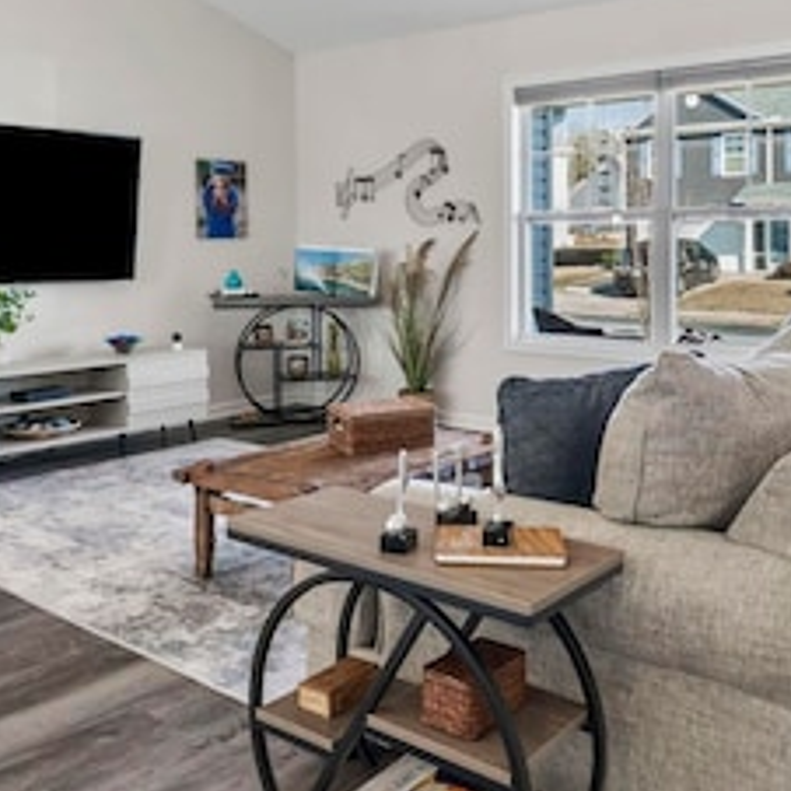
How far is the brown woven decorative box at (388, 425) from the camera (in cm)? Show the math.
Edges: (326, 433), (436, 420)
Real size ≈ 40.7 cm
Size in the image = sqrt((436 - 326)^2 + (433 - 420)^2) = 111 px
Focal length ≈ 970 px
Distance from the camera = focal length * real size / size in the image = 970 * 40.7 / 111 = 355.7 cm
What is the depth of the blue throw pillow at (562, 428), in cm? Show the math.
Edges: (497, 388), (629, 388)
Real size ≈ 25.6 cm
Size in the image = 629 - 497 = 132 px
Distance from the camera = focal length * real size / size in the image = 970 * 25.6 / 132 = 188.1 cm
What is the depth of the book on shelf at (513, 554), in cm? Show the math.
Edges: (432, 543), (568, 548)
Real size ≈ 21.4 cm
Size in the image = sqrt((568 - 432)^2 + (548 - 543)^2) = 136 px
Distance from the camera = focal length * real size / size in the image = 970 * 21.4 / 136 = 152.6 cm
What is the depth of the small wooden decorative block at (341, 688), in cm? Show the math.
Edges: (298, 708), (376, 664)
Real size ≈ 15.7 cm
Size in the image = sqrt((376 - 298)^2 + (708 - 664)^2) = 90 px
Distance from the camera = focal length * real size / size in the image = 970 * 15.7 / 90 = 169.2 cm
